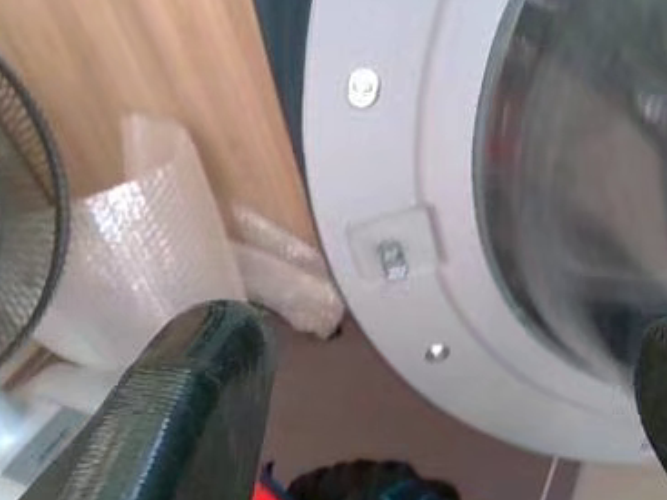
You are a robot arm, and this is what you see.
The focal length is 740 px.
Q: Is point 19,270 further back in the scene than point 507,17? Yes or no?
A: yes
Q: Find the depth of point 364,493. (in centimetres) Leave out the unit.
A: 36.9
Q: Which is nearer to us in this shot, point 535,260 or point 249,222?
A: point 535,260
